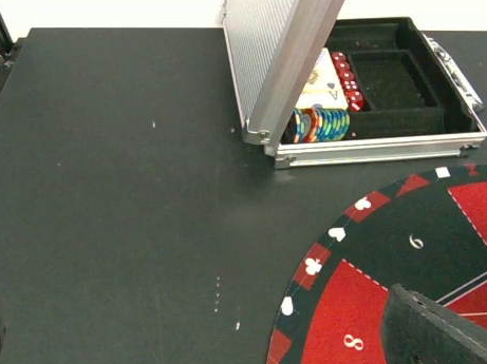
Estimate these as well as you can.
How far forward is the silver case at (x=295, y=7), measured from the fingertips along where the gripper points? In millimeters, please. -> 224 millimeters
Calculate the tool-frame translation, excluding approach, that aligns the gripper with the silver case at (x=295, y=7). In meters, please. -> 0.065 meters to the right and 0.049 meters up
